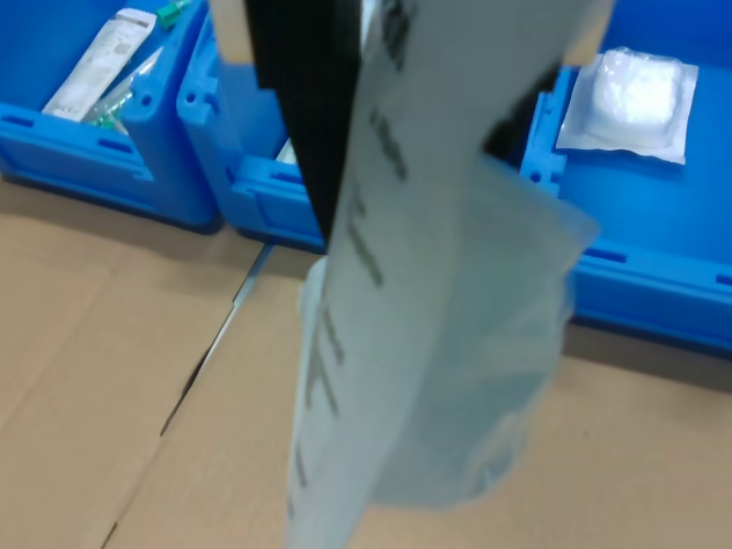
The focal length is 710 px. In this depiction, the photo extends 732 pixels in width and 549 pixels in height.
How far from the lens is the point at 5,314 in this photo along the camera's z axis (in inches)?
15.19

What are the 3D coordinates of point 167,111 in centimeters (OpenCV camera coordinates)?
(-9.0, -7.4, 32.8)

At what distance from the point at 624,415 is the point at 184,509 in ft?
0.687

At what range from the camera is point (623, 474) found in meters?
0.328

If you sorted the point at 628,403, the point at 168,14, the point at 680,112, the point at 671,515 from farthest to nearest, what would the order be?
the point at 168,14
the point at 680,112
the point at 628,403
the point at 671,515

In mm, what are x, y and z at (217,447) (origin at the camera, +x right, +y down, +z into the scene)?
(-70, 82, 339)

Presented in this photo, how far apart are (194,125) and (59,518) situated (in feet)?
0.604

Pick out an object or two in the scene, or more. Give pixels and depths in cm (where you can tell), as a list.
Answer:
- cotton packet (389, 273)
- puffy white packet (630, 96): 41.6 cm

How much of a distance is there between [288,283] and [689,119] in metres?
0.263

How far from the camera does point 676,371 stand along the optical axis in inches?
14.17

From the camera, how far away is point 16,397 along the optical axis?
1.167 ft

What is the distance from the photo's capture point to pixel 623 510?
0.318m

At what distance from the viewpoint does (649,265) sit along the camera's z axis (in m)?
0.326

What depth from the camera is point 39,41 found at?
0.443 meters

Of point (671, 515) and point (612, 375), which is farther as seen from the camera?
point (612, 375)

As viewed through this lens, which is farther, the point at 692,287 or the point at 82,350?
the point at 82,350

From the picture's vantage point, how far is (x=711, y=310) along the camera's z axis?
0.326 metres

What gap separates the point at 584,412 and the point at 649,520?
0.055 m
